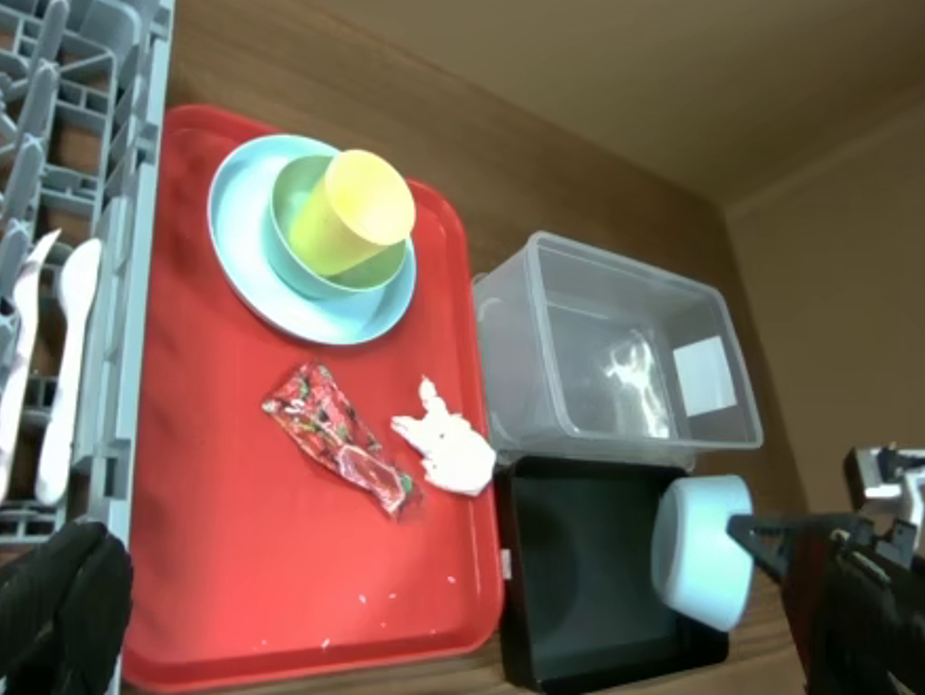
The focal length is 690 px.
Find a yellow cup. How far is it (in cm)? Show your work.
Location: (355, 218)
Edge pixels: (317, 273), (391, 168)
Apparent span = sqrt((391 - 317)**2 + (273 - 168)**2) = 128 px
Real span ~ 9.6 cm
Depth = focal length * real span / apparent span = 690 * 9.6 / 128 = 51.8 cm
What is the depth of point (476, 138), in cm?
76.0
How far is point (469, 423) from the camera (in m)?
0.591
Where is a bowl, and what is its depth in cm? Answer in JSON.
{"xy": [374, 273], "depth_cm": 53.1}
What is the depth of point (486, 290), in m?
0.633
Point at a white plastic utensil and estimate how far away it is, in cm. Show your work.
Location: (79, 279)
Edge pixels: (46, 504), (83, 244)
Apparent span = sqrt((83 - 46)**2 + (504 - 244)**2) = 263 px
Real span ~ 14.9 cm
Depth = focal length * real span / apparent span = 690 * 14.9 / 263 = 39.1 cm
